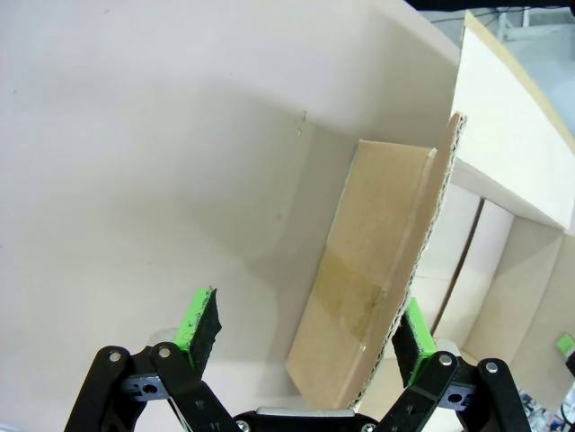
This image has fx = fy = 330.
Question: Can you tell me whether point (50, 122) or point (347, 57) is closer to the camera?
(a) point (347, 57) (b) point (50, 122)
Answer: b

Question: Along the viewing direction, how far away is point (351, 168)?
(a) 50 centimeters (b) 12 centimeters (c) 31 centimeters (d) 19 centimeters
Answer: c

Question: More than 60 centimeters between the camera and point (329, 341)?
(a) Yes (b) No
Answer: b

Question: What's the distance from my viewpoint to point (213, 357)?
(a) 65 centimeters (b) 7 centimeters (c) 14 centimeters (d) 31 centimeters
Answer: d

